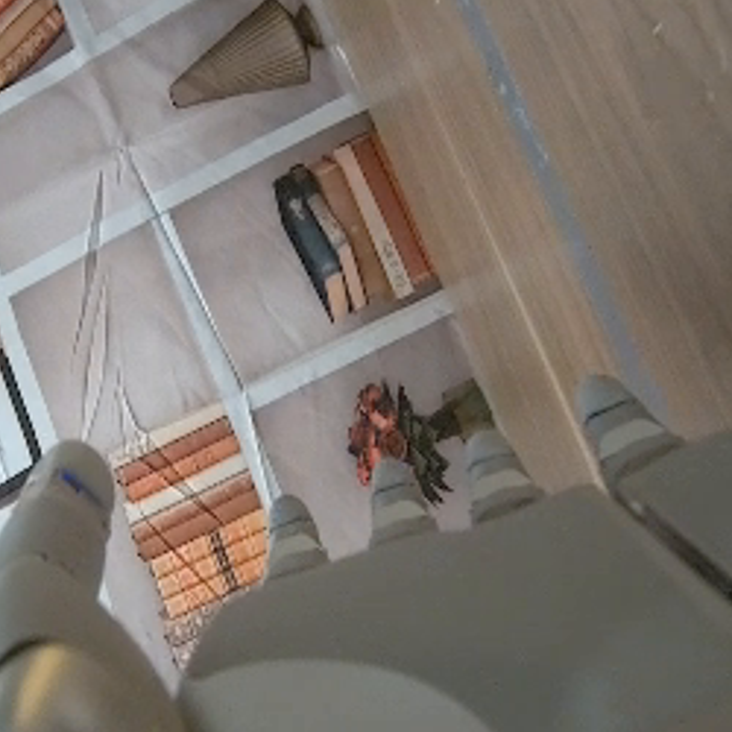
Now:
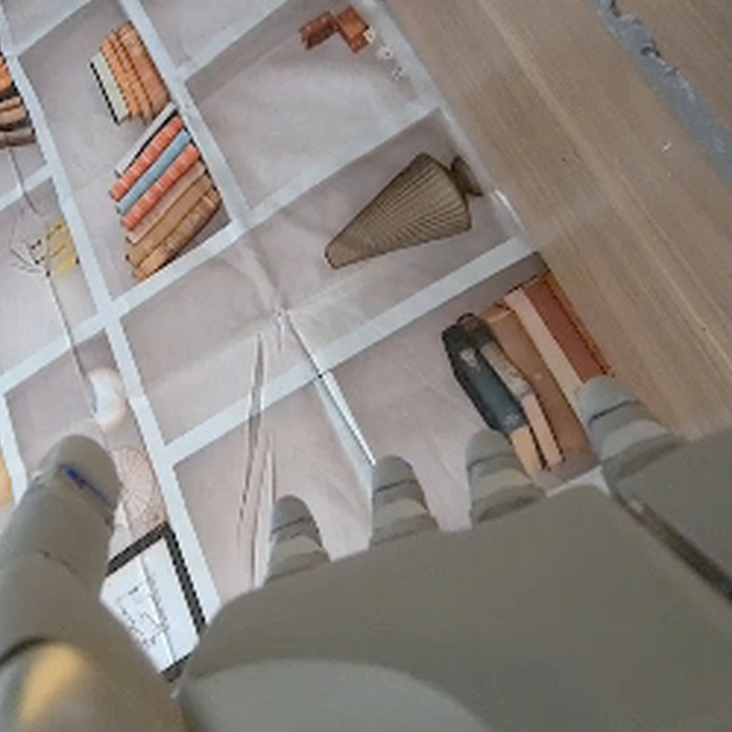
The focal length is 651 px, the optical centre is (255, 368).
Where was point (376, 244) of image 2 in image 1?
[220, 87]
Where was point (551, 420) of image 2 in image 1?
[361, 269]
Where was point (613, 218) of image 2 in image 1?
[410, 73]
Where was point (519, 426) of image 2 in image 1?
[334, 273]
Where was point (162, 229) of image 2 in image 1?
[1, 49]
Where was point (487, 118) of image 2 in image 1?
out of view
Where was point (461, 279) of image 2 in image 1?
[297, 130]
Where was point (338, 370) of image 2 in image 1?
[175, 211]
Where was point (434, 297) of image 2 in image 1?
[271, 145]
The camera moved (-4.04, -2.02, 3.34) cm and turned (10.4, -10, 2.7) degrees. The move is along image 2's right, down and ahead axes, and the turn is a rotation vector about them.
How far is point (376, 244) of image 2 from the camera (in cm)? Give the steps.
Same point in image 1: (220, 87)
Lens distortion: small, but non-square pixels can throw off triangulation
Depth ~ 55.2 cm
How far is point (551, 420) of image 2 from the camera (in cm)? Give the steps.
Same point in image 1: (361, 269)
Lens distortion: small, but non-square pixels can throw off triangulation
Depth ~ 47.1 cm
